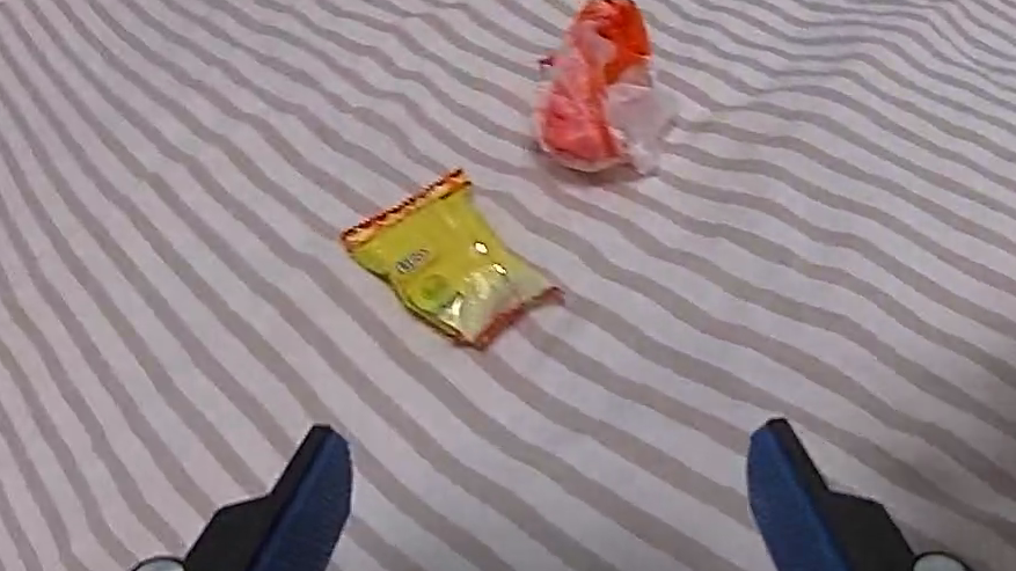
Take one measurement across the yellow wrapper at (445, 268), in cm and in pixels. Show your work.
Physical size ≈ 5.1 cm
Edges: (403, 302), (493, 230)
Size in pixels = √((493 - 403)² + (302 - 230)²) = 115 px
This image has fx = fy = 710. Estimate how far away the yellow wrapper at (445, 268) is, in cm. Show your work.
Depth = focal length × physical size / size in pixels = 710 × 5.1 / 115 = 31.5 cm
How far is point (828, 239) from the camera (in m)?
0.306
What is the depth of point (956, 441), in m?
0.234
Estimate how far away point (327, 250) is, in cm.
34.0
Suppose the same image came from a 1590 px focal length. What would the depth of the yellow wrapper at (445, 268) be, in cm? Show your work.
Depth = focal length × physical size / size in pixels = 1590 × 5.1 / 115 = 70.5 cm
